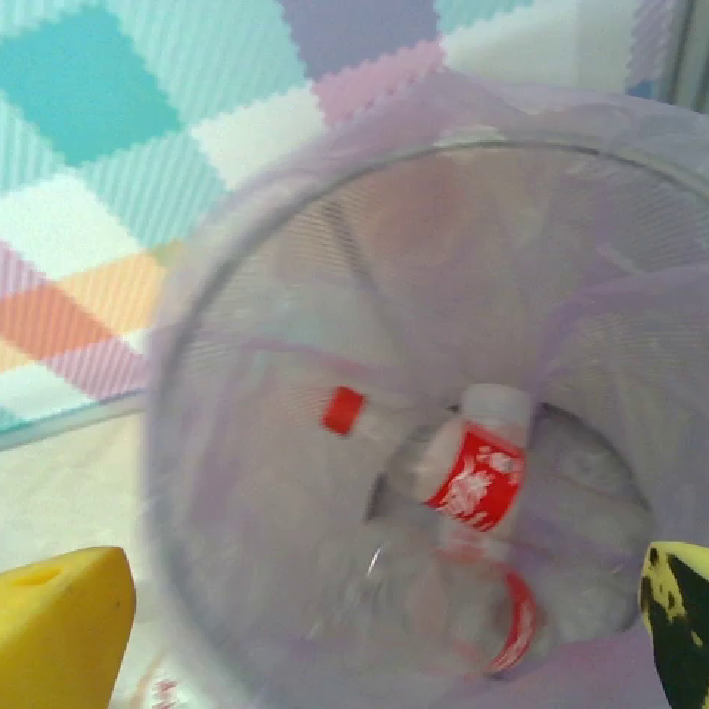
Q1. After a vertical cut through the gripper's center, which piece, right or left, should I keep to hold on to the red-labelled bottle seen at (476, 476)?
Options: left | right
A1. right

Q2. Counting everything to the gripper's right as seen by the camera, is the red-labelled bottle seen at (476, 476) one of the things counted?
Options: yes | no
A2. yes

